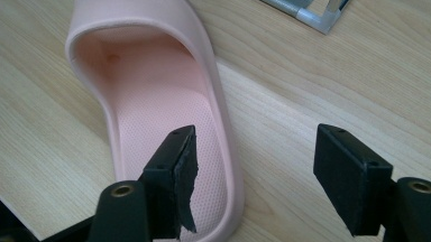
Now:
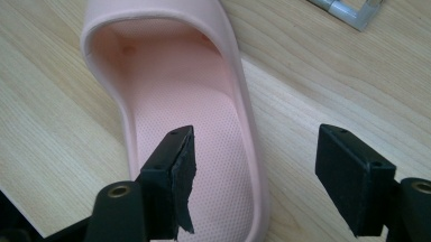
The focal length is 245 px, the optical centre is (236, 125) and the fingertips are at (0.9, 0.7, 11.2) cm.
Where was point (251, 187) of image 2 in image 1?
[225, 178]
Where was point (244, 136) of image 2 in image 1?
[218, 131]
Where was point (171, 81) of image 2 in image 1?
[151, 84]
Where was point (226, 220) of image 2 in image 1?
[199, 208]
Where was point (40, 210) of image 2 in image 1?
[30, 208]
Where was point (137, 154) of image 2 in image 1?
[120, 152]
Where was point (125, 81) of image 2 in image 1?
[109, 85]
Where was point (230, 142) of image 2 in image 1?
[205, 137]
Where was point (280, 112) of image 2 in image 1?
[253, 109]
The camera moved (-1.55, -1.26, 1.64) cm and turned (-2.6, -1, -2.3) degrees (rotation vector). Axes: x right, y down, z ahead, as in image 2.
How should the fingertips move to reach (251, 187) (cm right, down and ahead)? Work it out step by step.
Same point in image 1: (225, 178)
Lens distortion: small
With the camera's turn undone = (225, 178) rotated by (2.6, 1, 2.3) degrees = (227, 166)
Disparity in x = 227 - 251 = -24 px
Pixels from centre = 227 - 236 = -9 px
Depth = (focal length × move right - pixels from centre × move ahead) / disparity = (245 × (-1.55) - (-9) × 1.64) / (-24) = (-379.75 - (-14.76)) / (-24) = -364.99 / (-24) = 15.2 cm
Right of the camera = (x - centre x) × depth / focal length = (251 - 236) × 15.2 / 245 = 0.9 cm
Down from the camera = (y - centre y) × depth / focal length = (187 - 125) × 15.2 / 245 = 3.8 cm
Offset = (right, down, depth) - fingertips = (0.9, 3.8, 15.2) - (0.9, 0.7, 11.2) = (0.0, 3.1, 4.0) cm
Between the fingers? no
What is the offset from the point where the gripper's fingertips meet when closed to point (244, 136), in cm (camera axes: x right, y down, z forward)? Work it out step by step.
Same point in image 1: (218, 131)
Lens distortion: small
With the camera's turn undone = (218, 131) rotated by (2.6, 1, 2.3) degrees = (222, 119)
Disparity in x = 222 - 244 = -22 px
Pixels from centre = 222 - 236 = -14 px
Depth = (focal length × move right - pixels from centre × move ahead) / disparity = (245 × (-1.55) - (-14) × 1.64) / (-22) = (-379.75 - (-22.96)) / (-22) = -356.79 / (-22) = 16.2 cm
Right of the camera = (x - centre x) × depth / focal length = (244 - 236) × 16.2 / 245 = 0.5 cm
Down from the camera = (y - centre y) × depth / focal length = (136 - 125) × 16.2 / 245 = 0.7 cm
Offset = (right, down, depth) - fingertips = (0.5, 0.7, 16.2) - (0.9, 0.7, 11.2) = (-0.4, 0.0, 5.0) cm
Between the fingers? no
